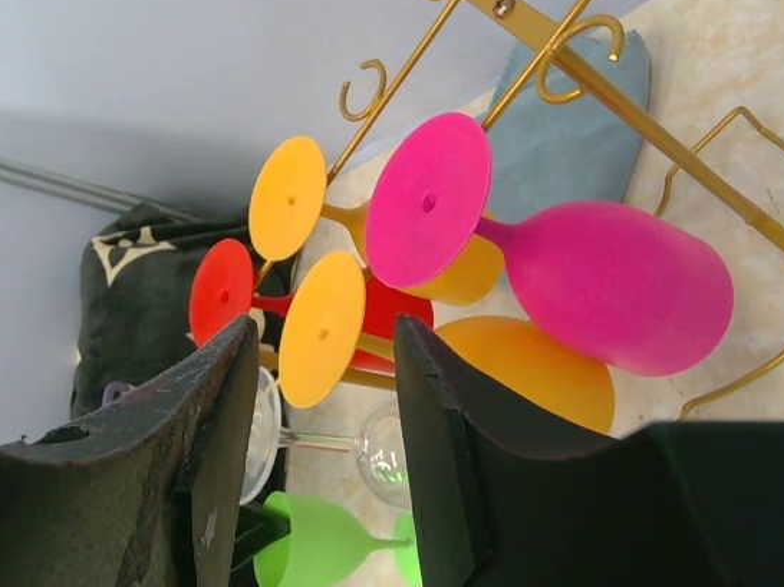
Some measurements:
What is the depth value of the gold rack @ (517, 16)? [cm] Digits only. 23.1
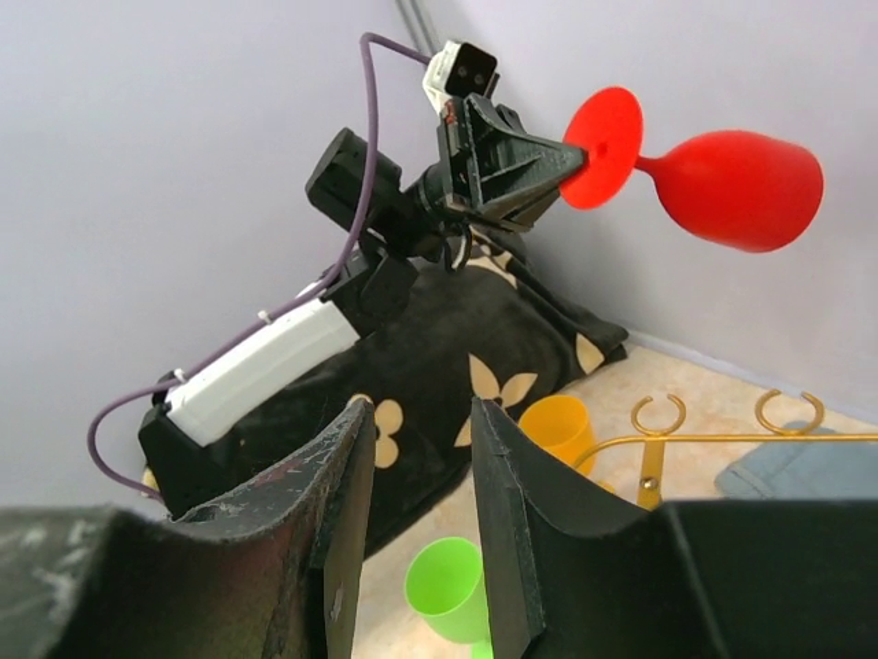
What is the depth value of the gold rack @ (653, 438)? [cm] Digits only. 34.0
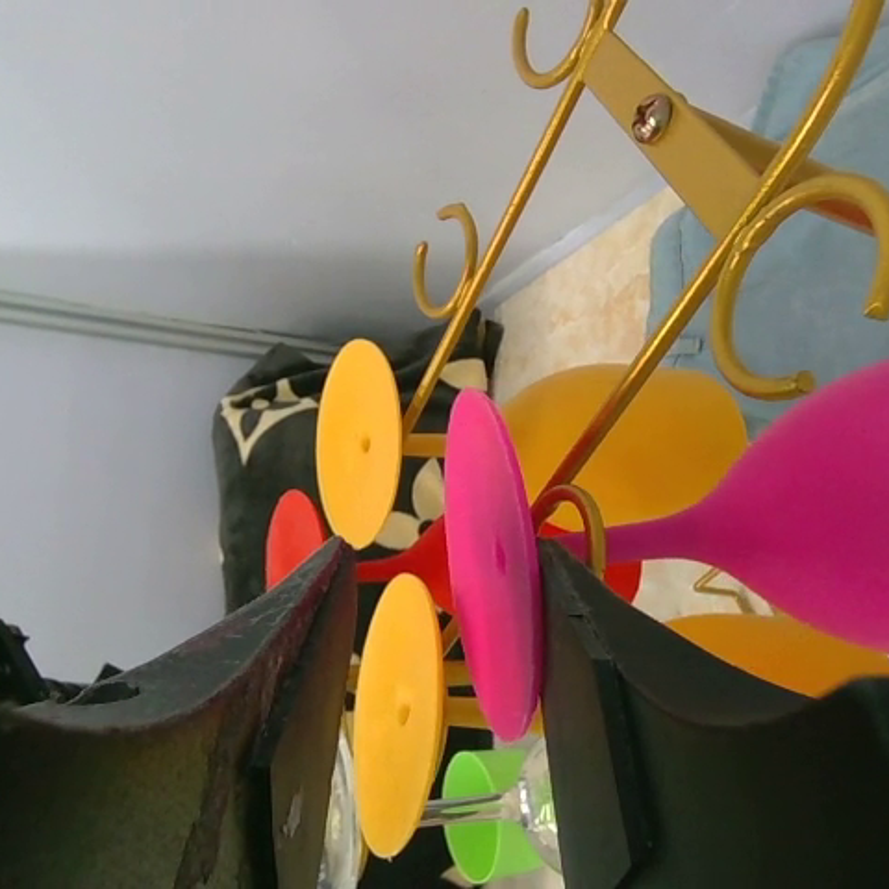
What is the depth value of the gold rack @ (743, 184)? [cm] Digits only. 12.7
